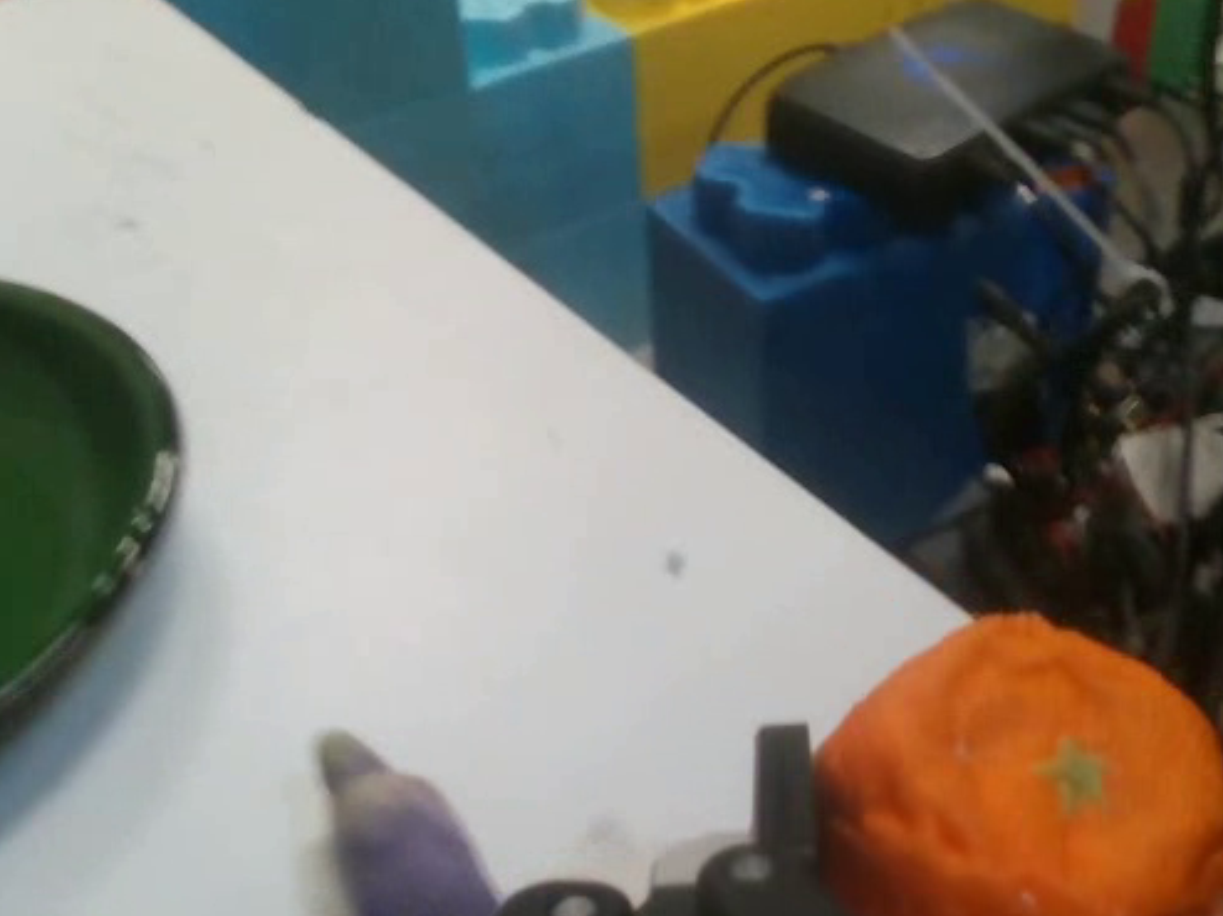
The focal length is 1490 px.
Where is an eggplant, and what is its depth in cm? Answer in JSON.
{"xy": [407, 872], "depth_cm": 27.7}
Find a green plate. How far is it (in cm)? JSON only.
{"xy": [50, 513], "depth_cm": 39.4}
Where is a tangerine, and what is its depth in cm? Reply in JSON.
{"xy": [1036, 810], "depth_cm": 15.9}
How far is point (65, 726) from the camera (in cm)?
34.8
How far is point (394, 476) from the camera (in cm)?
41.7
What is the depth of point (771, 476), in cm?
41.8
